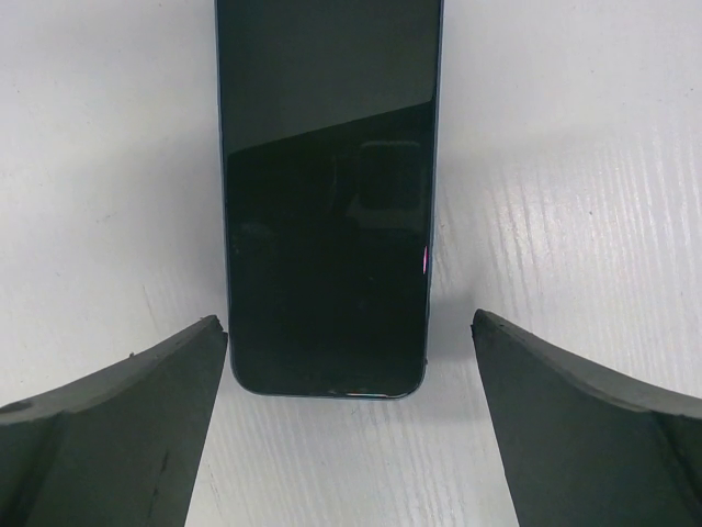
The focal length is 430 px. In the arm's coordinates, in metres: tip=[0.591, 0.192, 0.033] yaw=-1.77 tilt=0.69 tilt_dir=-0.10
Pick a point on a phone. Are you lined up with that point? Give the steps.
Phone: pixel (330, 82)
Spot straight below the gripper: (349, 316)
Offset right in the image ≈ -0.004 m
Offset up in the image ≈ 0.078 m
Image right, in the arm's axes = (cos(yaw), sin(yaw)) = (cos(-1.77), sin(-1.77)) = (-0.198, -0.980)
Image up, in the arm's axes = (-sin(yaw), cos(yaw)) = (0.980, -0.198)
Move = offset right * image right + offset up * image up = -0.004 * (-0.198, -0.980) + 0.078 * (0.980, -0.198) = (0.077, -0.012) m
Goal = tip + move = (0.591, 0.192) + (0.077, -0.012) = (0.668, 0.180) m
Distance to move = sqrt(0.077^2 + (-0.012)^2) = 0.078 m
Lined up (within 0.02 m)? 0.078 >= 0.02, so no
